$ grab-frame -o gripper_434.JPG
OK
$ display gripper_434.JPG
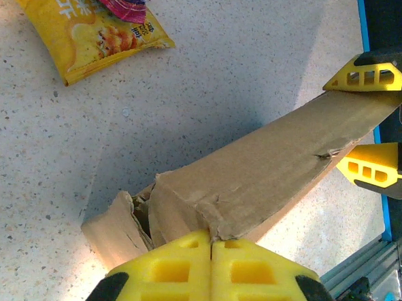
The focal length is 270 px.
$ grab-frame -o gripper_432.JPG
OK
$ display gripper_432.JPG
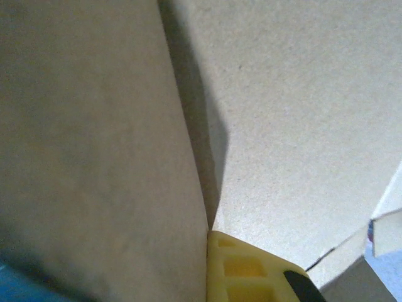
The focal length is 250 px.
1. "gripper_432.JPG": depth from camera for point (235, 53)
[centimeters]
roughly 7.9 cm
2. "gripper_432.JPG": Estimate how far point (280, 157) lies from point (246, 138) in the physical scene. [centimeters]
roughly 2.7 cm
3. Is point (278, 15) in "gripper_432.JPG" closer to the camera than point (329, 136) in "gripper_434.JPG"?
yes
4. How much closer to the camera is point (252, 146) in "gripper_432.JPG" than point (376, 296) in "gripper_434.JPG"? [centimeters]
48.4 cm
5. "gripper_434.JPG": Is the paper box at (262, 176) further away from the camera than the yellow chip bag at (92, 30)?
no
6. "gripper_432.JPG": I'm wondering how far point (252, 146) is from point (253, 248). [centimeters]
roughly 4.5 cm
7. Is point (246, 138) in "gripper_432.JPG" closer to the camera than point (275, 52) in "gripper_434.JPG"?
yes
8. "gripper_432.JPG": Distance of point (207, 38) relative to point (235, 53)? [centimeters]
roughly 1.2 cm
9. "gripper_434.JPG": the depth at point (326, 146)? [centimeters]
roughly 14.0 cm
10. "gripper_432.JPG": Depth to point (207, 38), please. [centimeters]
roughly 7.2 cm
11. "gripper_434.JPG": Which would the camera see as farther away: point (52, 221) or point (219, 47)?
point (219, 47)
